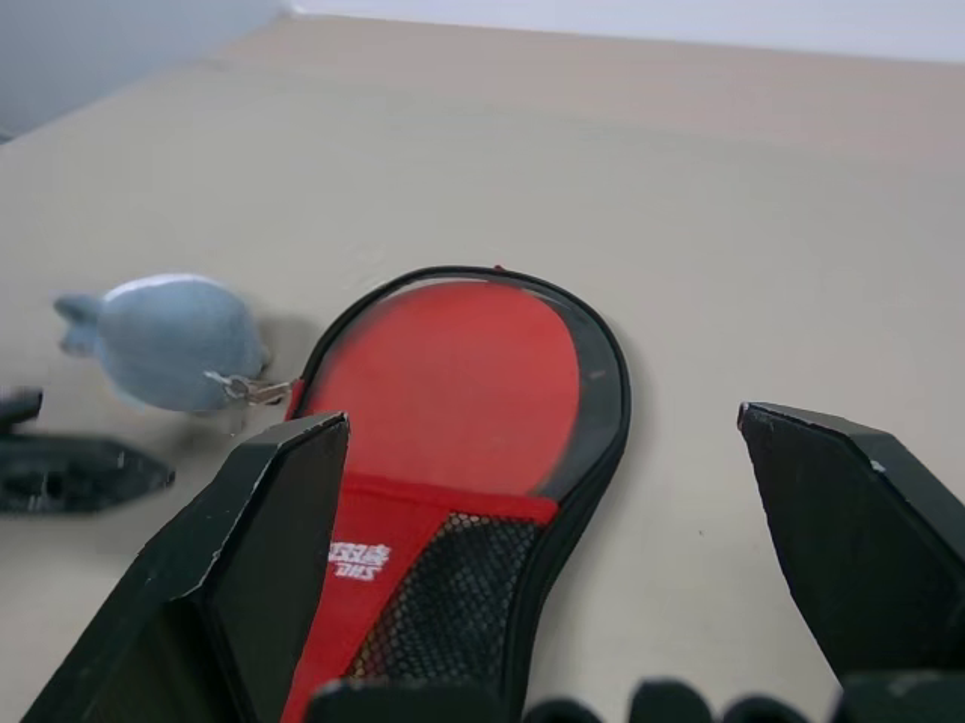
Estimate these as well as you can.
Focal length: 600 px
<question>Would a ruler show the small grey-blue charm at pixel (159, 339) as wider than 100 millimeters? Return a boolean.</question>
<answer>false</answer>
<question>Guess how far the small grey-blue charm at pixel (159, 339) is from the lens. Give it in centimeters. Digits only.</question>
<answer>28.5</answer>
